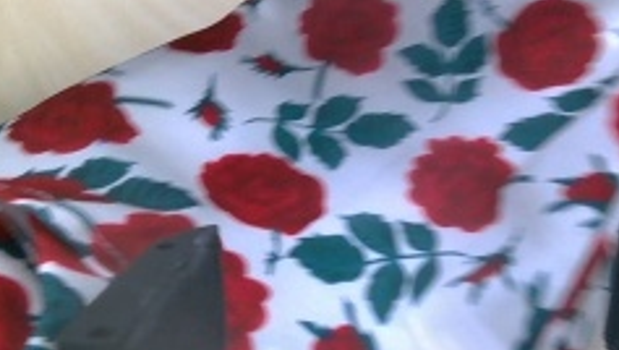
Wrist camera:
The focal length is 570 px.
point (x=411, y=236) farther than point (x=124, y=314) by	84 mm.
farther from viewpoint point (x=395, y=205) vs point (x=275, y=56)	Point (x=275, y=56).
point (x=489, y=1) z distance from camera	191 mm.
depth reading for point (x=92, y=322)	73 mm.
point (x=186, y=194) camera range	178 mm.
